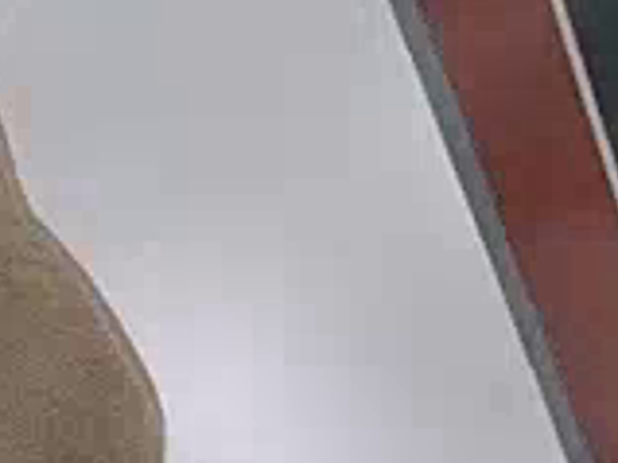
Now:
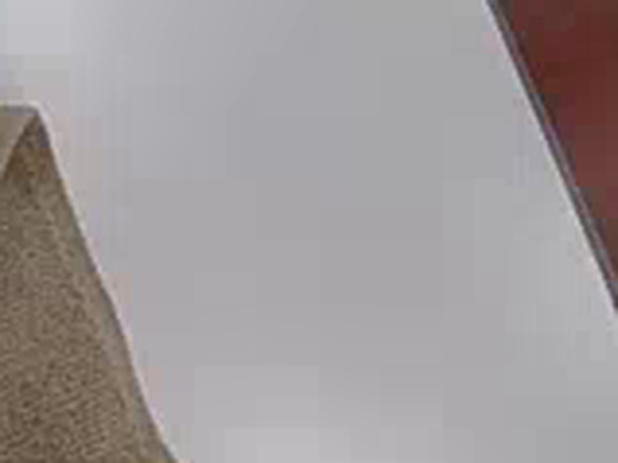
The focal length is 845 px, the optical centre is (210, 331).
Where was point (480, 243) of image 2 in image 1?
[310, 42]
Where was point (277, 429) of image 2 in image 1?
[134, 193]
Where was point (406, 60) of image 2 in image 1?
out of view
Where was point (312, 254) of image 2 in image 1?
[159, 42]
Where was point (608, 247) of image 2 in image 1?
[457, 100]
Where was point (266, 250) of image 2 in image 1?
[117, 36]
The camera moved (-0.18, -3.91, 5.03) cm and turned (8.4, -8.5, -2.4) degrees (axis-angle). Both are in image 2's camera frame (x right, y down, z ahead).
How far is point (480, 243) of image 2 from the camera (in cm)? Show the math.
Same point in image 1: (310, 42)
Lens distortion: small
Corrected for the turn = (310, 42) rotated by (-8.4, 8.5, 2.4) degrees = (444, 175)
Disparity in y = 175 − 243 = -68 px
Pixels from centre = 175 − 331 = -156 px
Depth = (focal length × move down − pixels from centre × move ahead) ÷ disparity = (845 × (-3.91) − (-156) × 5.03) ÷ (-68) = (-3303.95 − (-784.68)) ÷ (-68) = -2519.27 ÷ (-68) = 37.0 cm
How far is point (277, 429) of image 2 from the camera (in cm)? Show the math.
Same point in image 1: (134, 193)
Lens distortion: small
Corrected for the turn = (134, 193) rotated by (-8.4, 8.5, 2.4) degrees = (263, 318)
Disparity in y = 318 − 429 = -111 px
Pixels from centre = 318 − 331 = -13 px
Depth = (focal length × move down − pixels from centre × move ahead) ÷ disparity = (845 × (-3.91) − (-13) × 5.03) ÷ (-111) = (-3303.95 − (-65.39)) ÷ (-111) = -3238.56 ÷ (-111) = 29.2 cm
